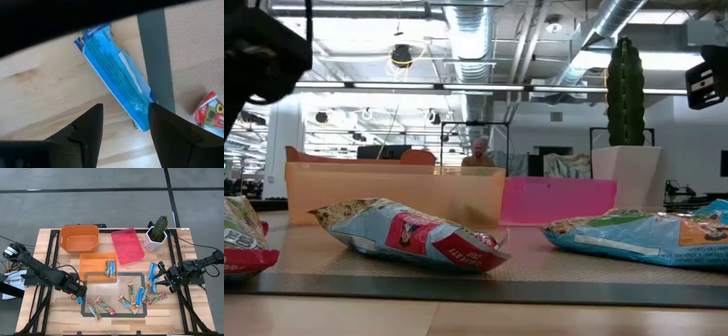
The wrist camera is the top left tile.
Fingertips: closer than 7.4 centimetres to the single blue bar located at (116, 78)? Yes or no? Yes.
